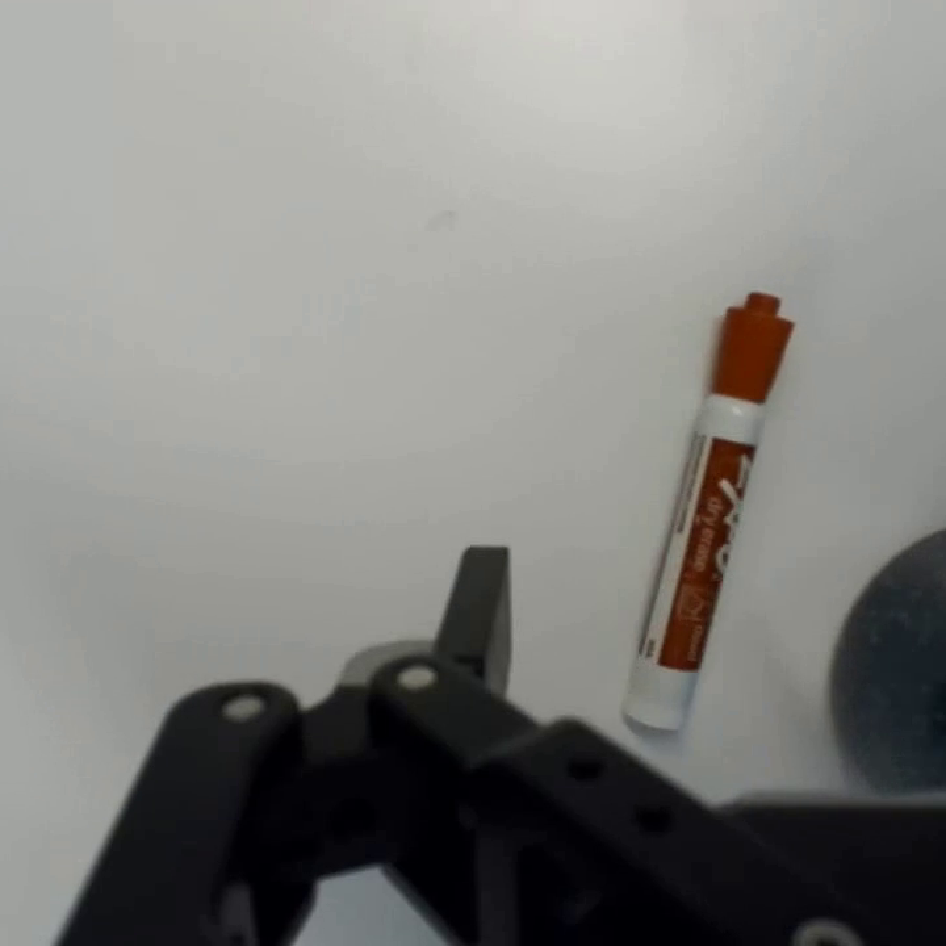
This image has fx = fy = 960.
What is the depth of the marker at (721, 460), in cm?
27.2
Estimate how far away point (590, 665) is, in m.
0.278
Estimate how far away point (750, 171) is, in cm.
26.1
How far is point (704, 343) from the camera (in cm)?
26.6
